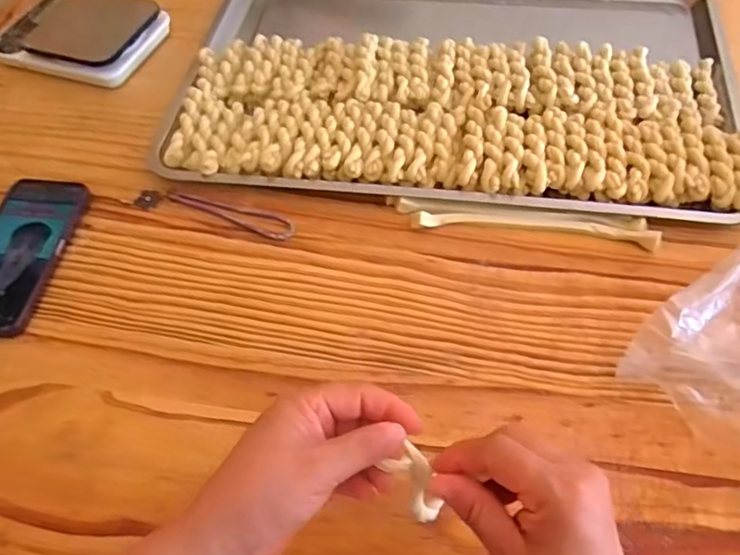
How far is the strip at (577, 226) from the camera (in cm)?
50.9
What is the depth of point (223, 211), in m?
0.53
